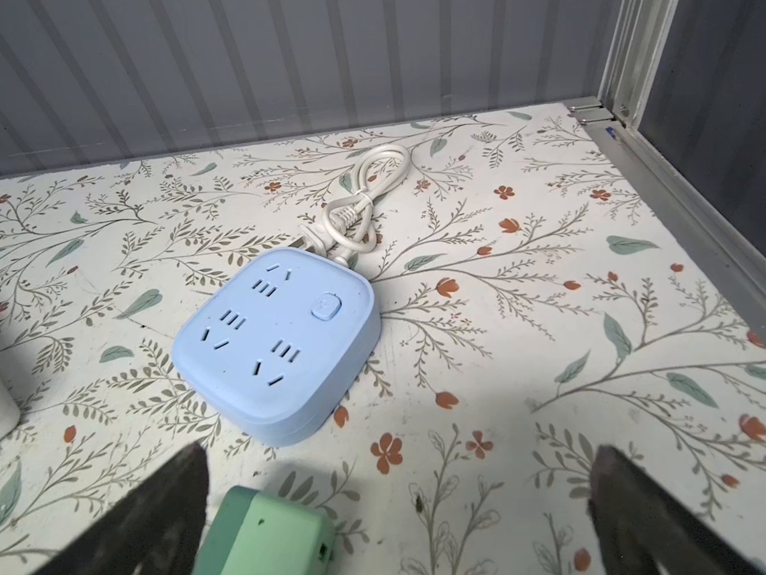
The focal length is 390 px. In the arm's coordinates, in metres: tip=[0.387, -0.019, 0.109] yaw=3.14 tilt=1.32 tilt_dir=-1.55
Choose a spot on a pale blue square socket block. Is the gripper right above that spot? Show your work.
Pale blue square socket block: at (272, 351)
Going straight down, the gripper lands at: (415, 568)
Error right in the picture ≈ -0.070 m
Error up in the picture ≈ 0.083 m
Picture right, in the arm's axes = (cos(yaw), sin(yaw)) = (cos(3.14), sin(3.14)) = (-1.000, 0.002)
Picture up, in the arm's axes = (-sin(yaw), cos(yaw)) = (-0.002, -1.000)
Move = error right × picture right + error up × picture up = -0.070 × (-1.000, 0.002) + 0.083 × (-0.002, -1.000) = (0.070, -0.083) m
Goal = tip + move = (0.387, -0.019) + (0.070, -0.083) = (0.457, -0.102) m
Distance to move = √(0.070² + (-0.083)²) = 0.109 m
Lined up (within 0.02 m)? 0.109 ≥ 0.02, so no
